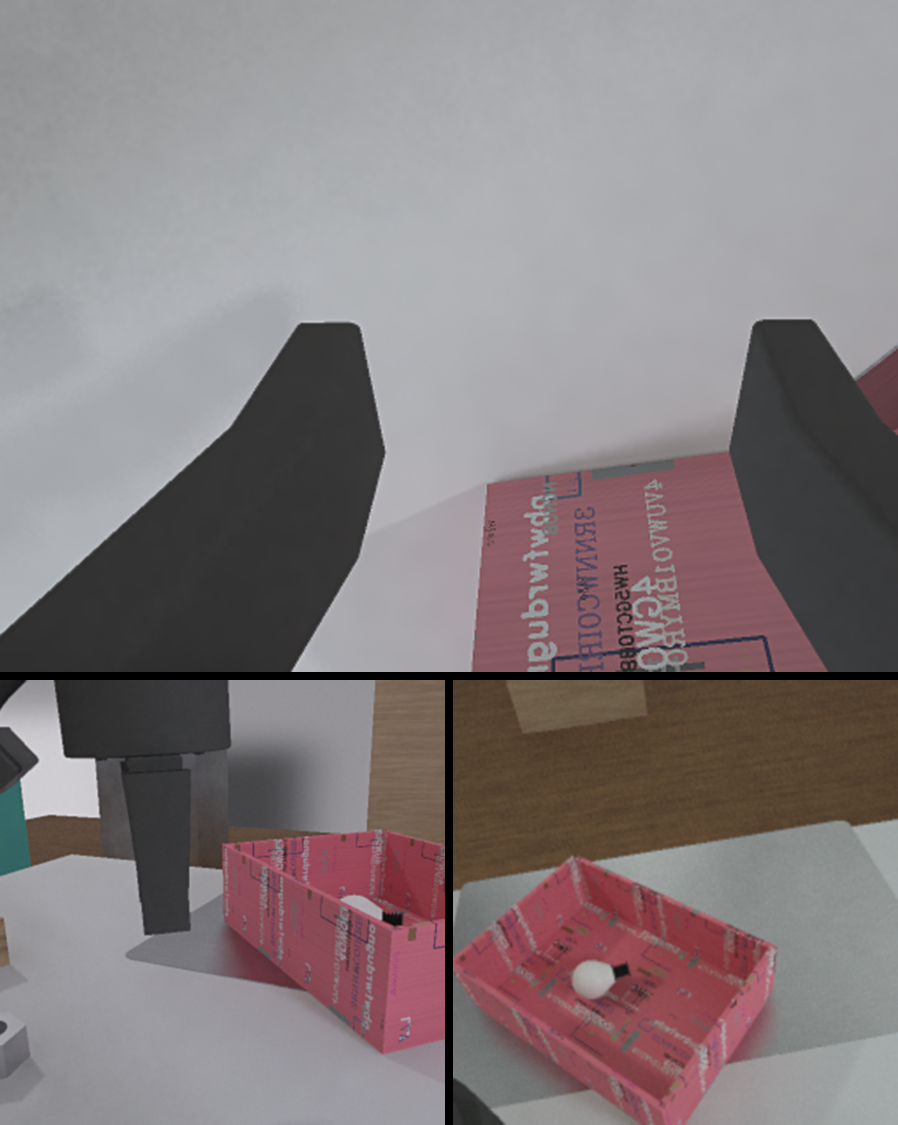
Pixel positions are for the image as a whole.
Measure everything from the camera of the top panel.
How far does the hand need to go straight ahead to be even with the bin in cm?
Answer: 3.2 centimetres.
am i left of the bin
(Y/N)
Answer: Y.
